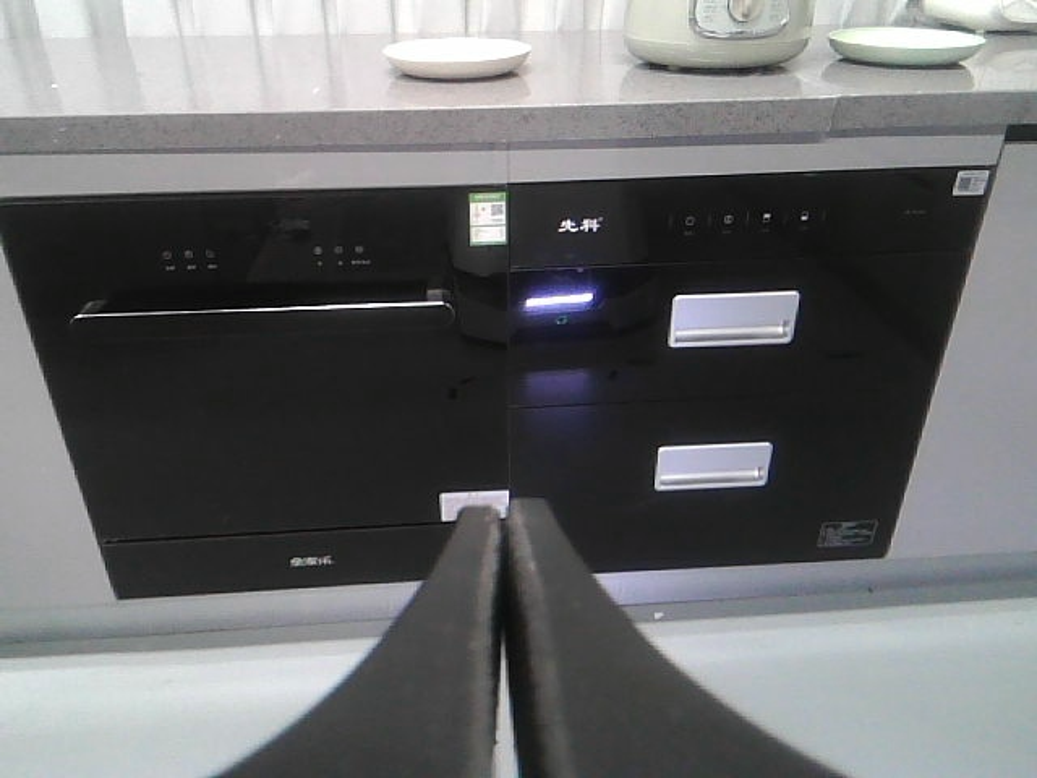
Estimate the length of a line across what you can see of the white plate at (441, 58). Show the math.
True span ≈ 16.9 cm
Edges: (389, 58), (524, 58)
Apparent span = 524 - 389 = 135 px
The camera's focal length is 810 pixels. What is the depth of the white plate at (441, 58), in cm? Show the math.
Depth = focal length × true span / apparent span = 810 × 16.9 / 135 = 101.4 cm
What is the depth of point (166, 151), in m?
0.892
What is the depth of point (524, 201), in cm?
95.1
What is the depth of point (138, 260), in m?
0.948
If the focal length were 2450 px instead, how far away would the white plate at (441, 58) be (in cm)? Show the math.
Depth = focal length × true span / apparent span = 2450 × 16.9 / 135 = 306.7 cm
